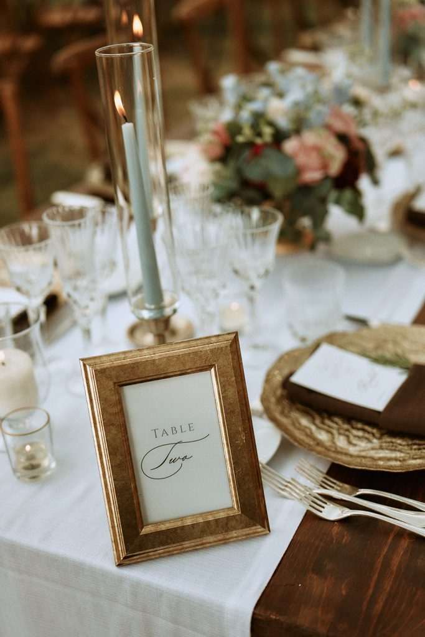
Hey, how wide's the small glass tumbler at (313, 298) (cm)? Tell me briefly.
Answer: I'd put it at 6.8 centimetres.
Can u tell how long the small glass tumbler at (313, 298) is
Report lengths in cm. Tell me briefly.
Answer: Somewhere around 9.9 centimetres.
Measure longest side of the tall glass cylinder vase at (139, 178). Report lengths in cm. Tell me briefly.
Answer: It's 29.5 centimetres long.
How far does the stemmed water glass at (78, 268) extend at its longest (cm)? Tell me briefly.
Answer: About 20.9 centimetres, I think.
